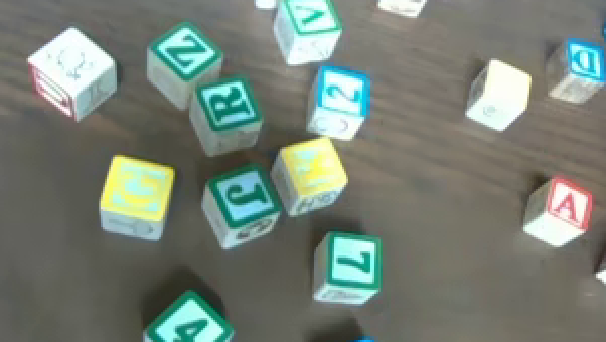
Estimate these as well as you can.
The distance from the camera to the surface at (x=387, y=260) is 0.383m.
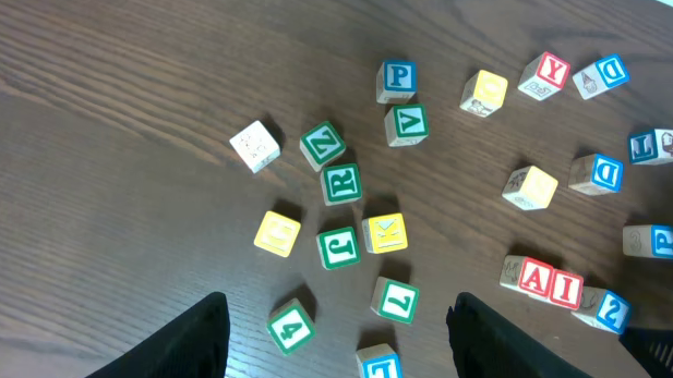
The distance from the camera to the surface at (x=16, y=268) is 0.288m.
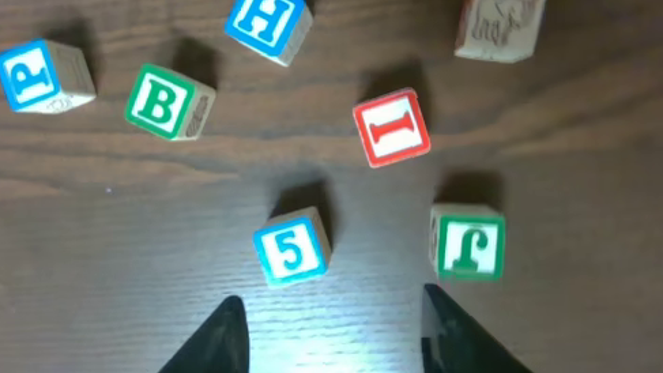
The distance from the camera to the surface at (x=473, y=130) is 0.231m.
